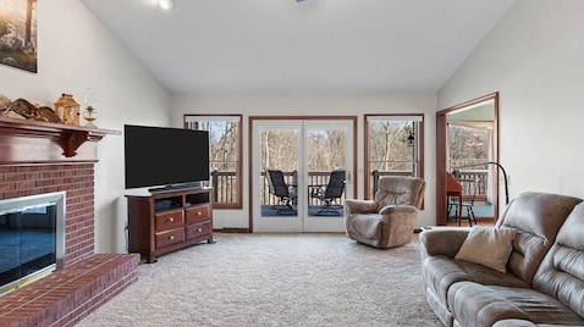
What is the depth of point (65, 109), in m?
3.574
